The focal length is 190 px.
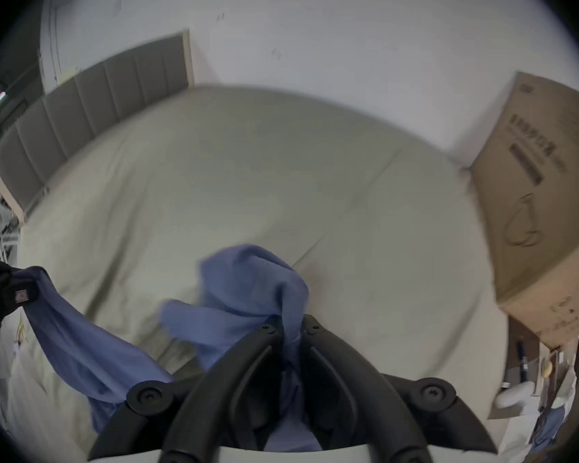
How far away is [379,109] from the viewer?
0.624 meters

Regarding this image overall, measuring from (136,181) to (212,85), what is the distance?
88.8 cm

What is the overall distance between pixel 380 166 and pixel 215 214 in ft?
1.230

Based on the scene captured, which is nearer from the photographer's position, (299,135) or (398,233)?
(398,233)

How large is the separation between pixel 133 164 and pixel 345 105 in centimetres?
78.4

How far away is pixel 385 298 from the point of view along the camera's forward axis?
9.18 inches

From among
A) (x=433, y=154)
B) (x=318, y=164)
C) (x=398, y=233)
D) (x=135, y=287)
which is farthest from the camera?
(x=433, y=154)

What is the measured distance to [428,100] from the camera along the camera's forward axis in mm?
490

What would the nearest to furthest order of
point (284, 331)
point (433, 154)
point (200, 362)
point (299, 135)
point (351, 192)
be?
1. point (284, 331)
2. point (200, 362)
3. point (351, 192)
4. point (299, 135)
5. point (433, 154)

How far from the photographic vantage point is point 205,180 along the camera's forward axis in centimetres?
33.9

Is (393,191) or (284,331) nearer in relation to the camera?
(284,331)

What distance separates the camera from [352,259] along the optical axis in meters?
0.265

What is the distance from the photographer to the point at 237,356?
66 mm

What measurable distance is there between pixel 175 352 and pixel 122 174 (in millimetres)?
441

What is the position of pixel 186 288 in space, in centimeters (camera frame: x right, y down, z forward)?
(-13.4, 7.3, 22.2)

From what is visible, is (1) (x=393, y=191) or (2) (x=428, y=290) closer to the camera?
(2) (x=428, y=290)

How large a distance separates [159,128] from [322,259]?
0.656 meters

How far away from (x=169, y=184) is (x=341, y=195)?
33.1cm

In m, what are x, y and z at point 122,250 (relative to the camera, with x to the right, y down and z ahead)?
(-0.274, 0.029, 0.240)

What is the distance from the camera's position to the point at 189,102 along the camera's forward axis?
0.656 m

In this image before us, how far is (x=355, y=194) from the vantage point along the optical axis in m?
0.344

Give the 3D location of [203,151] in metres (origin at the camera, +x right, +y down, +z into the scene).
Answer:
(-0.198, -0.185, 0.398)

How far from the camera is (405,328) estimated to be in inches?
8.22
